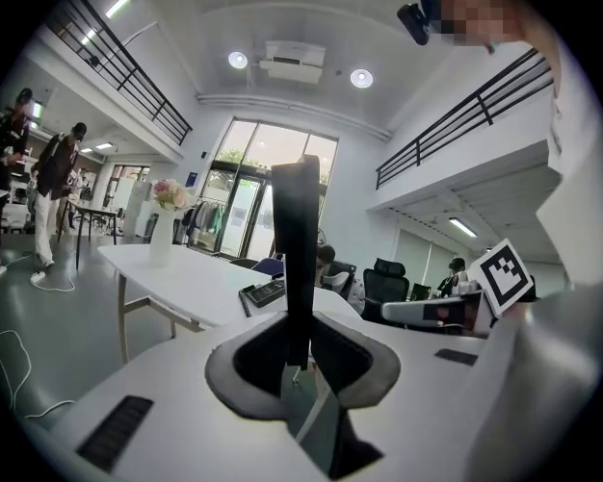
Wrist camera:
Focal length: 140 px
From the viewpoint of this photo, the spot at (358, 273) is 375.9 centimetres away.
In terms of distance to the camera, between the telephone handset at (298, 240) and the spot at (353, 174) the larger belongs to the spot at (353, 174).
